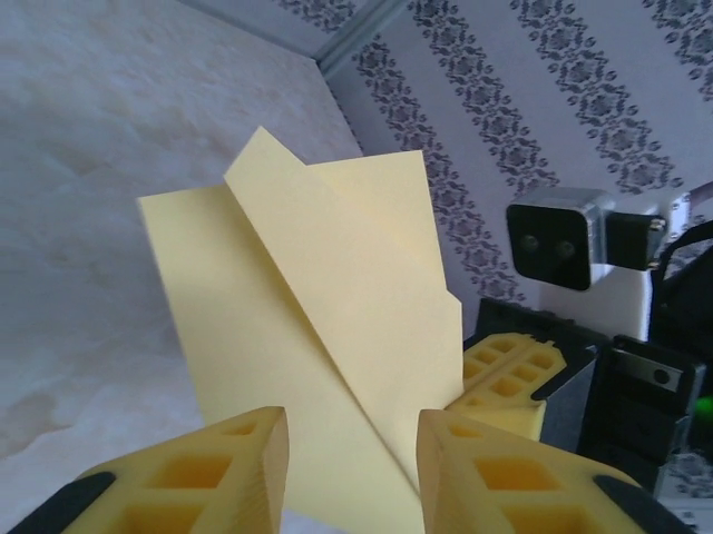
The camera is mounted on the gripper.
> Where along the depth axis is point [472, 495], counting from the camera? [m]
0.06 m
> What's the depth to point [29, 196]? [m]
0.30 m
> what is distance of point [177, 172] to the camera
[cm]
41 cm
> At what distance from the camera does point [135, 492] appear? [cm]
6 cm
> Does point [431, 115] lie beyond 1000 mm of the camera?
Nope
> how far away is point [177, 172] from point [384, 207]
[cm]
33 cm
